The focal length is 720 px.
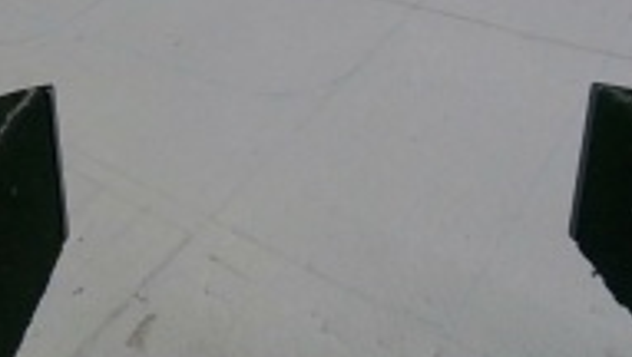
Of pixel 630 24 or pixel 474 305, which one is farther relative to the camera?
pixel 630 24

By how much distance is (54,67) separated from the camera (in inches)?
10.95

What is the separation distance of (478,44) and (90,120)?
0.460 ft

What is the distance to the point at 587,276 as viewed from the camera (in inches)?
7.34

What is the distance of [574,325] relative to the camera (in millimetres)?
177

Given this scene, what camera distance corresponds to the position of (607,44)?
249mm

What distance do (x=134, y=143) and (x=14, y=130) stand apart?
15.3cm

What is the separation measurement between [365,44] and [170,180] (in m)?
0.090

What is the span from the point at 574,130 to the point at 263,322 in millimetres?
110

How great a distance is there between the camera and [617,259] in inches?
3.97

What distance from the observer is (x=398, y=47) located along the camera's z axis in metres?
0.262

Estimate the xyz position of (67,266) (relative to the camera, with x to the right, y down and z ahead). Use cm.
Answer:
(-7.1, 2.5, 20.4)

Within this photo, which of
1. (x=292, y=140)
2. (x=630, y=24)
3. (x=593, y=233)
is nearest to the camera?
(x=593, y=233)

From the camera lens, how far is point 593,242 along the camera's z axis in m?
0.107

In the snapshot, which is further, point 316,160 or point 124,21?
point 124,21

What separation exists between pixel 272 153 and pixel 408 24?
8.1 cm

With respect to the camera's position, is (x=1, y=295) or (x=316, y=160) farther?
(x=316, y=160)

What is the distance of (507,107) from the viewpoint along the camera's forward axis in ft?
0.763

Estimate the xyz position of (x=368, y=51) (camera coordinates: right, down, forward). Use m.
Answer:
(0.019, -0.047, 0.261)

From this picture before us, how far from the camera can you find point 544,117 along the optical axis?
0.228m

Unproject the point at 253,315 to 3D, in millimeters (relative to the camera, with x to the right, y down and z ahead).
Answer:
(-16, 35, 187)

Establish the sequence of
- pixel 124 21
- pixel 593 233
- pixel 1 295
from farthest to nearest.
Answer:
pixel 124 21 > pixel 593 233 > pixel 1 295

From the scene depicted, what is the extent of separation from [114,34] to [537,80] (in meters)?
0.166
